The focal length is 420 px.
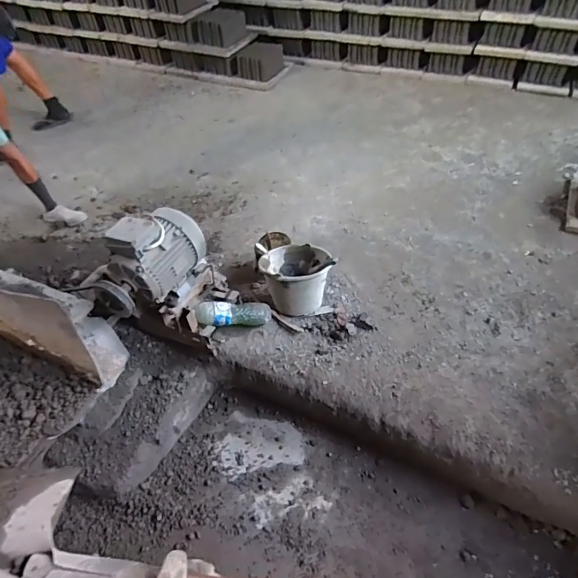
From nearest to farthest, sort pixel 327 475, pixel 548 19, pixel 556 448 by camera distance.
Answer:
pixel 556 448
pixel 327 475
pixel 548 19

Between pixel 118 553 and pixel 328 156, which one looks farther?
pixel 328 156

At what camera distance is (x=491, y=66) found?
2465mm

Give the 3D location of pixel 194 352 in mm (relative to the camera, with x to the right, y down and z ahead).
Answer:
(-341, 230, 1490)

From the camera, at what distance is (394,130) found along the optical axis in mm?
2209

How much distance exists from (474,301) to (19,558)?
152.4 centimetres

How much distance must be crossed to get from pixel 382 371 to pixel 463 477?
0.383 m

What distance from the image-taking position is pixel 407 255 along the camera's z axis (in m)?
1.769

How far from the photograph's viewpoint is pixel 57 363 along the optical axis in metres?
0.693

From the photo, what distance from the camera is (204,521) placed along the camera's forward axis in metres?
1.231

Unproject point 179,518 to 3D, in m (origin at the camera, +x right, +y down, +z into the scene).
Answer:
(-0.337, 0.705, 1.236)

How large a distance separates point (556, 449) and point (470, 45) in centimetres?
223.6

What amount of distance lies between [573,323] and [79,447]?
1.702m

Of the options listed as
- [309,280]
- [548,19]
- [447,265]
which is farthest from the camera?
[548,19]

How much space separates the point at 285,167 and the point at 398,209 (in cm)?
62.6

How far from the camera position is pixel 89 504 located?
1230mm

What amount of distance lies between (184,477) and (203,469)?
63 millimetres

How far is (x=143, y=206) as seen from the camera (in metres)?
2.068

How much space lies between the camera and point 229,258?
1.867m

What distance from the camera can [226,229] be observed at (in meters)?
1.974

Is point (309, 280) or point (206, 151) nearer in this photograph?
point (309, 280)

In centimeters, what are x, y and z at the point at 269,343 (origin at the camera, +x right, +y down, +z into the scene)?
(-6.9, 19.2, 145.8)

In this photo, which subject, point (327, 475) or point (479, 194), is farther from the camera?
point (479, 194)
